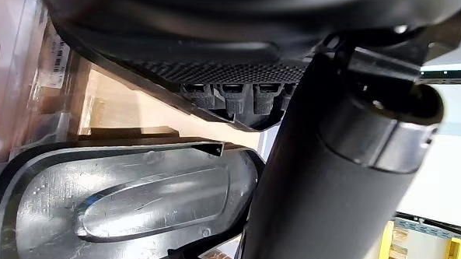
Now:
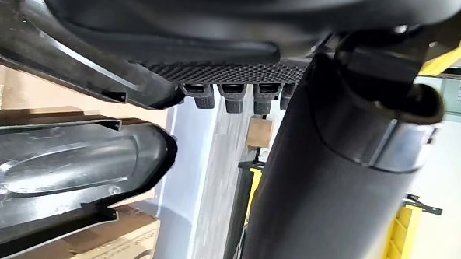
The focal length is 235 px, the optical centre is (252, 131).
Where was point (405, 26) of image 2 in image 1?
on the gripper
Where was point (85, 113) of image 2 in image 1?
[181, 135]
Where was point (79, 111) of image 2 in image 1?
[175, 132]
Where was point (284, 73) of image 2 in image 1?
on the gripper
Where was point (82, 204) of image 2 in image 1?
[169, 251]
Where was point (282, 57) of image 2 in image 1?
on the gripper
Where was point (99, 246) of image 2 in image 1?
out of view
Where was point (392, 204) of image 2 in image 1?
on the gripper
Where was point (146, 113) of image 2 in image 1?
[239, 137]
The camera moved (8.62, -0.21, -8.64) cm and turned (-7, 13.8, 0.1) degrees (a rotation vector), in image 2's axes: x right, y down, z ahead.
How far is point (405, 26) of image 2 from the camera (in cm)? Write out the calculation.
Same point in image 1: it moves with the camera, so can't triangulate
Estimated depth ≈ 4.9 cm
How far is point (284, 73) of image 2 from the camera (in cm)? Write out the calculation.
Same point in image 1: it moves with the camera, so can't triangulate
Estimated depth ≈ 9.1 cm
